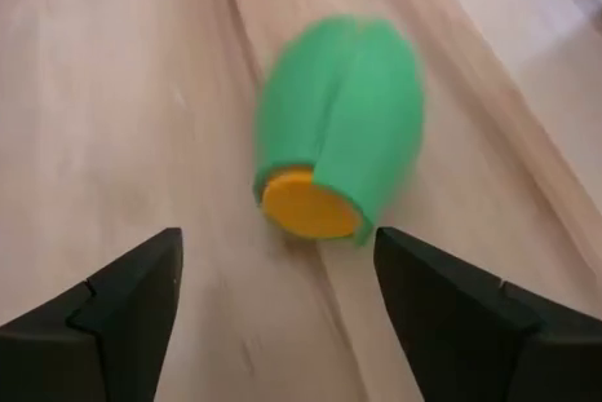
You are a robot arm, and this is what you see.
Prompt: What distance lies between the light green toy at (342, 100) and the tips of the gripper?
Response: Approx. 4.2cm

